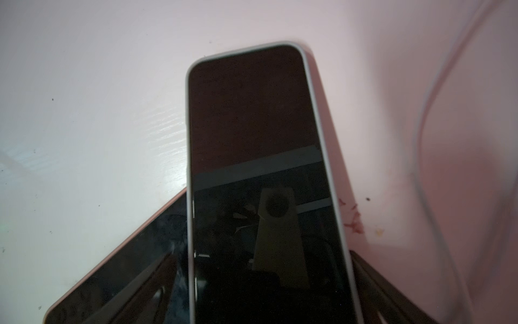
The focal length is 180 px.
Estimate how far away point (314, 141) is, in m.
0.10
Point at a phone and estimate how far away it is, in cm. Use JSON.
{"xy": [270, 268], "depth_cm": 8.9}
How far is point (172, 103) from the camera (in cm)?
13.2
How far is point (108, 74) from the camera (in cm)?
14.8
